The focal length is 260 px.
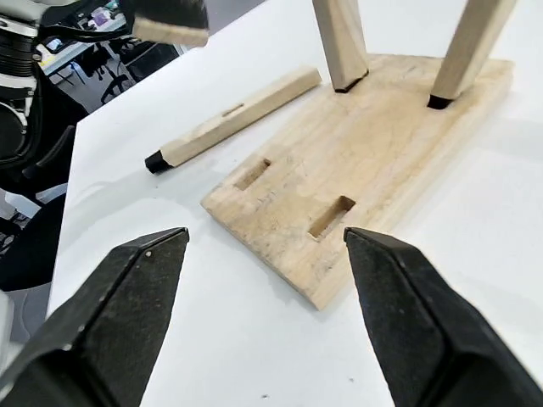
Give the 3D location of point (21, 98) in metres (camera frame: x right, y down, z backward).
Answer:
(-0.235, -0.116, -0.241)

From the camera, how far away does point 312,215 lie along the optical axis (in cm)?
17.9

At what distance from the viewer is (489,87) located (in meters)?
0.186

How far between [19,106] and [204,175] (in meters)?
0.184

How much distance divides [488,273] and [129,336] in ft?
0.562

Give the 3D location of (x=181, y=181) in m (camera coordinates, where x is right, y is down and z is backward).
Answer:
(-0.105, -0.046, -0.309)

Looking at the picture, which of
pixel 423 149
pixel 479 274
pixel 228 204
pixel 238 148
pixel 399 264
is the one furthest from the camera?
pixel 238 148

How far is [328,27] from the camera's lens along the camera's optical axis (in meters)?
0.218

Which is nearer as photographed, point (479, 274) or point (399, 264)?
point (399, 264)

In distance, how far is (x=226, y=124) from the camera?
31.1cm

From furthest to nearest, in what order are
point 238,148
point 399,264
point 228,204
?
1. point 238,148
2. point 228,204
3. point 399,264

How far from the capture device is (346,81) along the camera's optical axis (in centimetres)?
24.1

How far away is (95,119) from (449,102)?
2.229ft

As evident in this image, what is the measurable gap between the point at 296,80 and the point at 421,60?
0.126 metres

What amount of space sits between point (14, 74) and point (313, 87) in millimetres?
298

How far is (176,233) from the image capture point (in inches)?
3.66

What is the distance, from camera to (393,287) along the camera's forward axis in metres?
0.067

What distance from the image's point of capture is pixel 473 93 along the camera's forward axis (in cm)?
18.8

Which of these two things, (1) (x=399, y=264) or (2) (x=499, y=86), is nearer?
(1) (x=399, y=264)

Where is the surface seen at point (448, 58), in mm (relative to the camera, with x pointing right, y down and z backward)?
(121, -108, -172)

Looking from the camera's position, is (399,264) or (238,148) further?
(238,148)

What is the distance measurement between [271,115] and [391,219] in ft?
0.679

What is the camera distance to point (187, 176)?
12.19 inches
